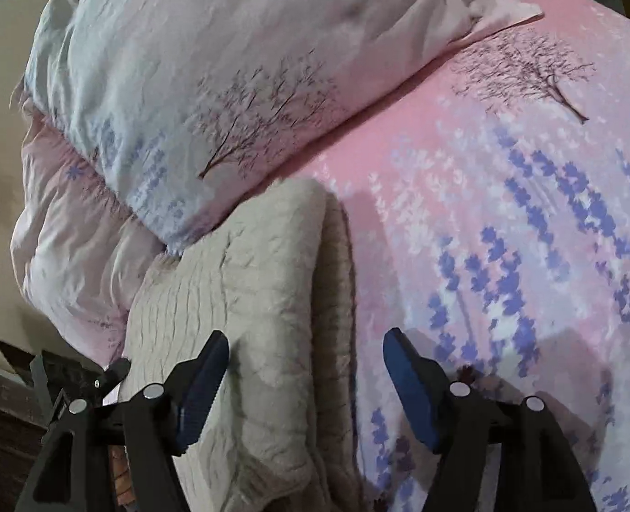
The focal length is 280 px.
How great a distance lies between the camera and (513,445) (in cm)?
5.3

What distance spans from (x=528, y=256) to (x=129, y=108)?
0.897 feet

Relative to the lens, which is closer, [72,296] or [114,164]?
[114,164]

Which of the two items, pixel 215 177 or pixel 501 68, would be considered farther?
pixel 215 177

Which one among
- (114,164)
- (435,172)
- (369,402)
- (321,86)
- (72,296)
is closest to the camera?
(369,402)

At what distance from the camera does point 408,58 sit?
5.96 inches

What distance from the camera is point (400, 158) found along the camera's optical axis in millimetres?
156

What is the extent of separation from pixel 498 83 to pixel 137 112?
25.7 centimetres

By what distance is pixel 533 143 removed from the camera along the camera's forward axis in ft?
0.328

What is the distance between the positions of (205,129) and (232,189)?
0.063 meters

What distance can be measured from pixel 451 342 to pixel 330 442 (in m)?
0.071

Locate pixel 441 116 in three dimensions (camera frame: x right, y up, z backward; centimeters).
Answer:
(7.8, 8.6, -14.4)

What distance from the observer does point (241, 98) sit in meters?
0.166

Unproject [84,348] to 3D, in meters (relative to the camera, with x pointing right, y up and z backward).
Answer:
(-0.504, -0.199, -0.438)

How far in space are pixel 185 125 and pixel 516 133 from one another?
21.7 centimetres

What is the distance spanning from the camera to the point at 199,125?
181mm

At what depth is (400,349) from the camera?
0.098m

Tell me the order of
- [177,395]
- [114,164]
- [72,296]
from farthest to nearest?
[72,296] > [114,164] > [177,395]

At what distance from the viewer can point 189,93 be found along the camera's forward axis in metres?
0.160

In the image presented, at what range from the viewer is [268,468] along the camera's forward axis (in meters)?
0.086

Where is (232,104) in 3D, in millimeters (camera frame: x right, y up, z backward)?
(-56, 106, -169)

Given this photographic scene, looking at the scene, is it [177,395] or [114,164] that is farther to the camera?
[114,164]

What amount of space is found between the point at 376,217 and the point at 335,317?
59mm
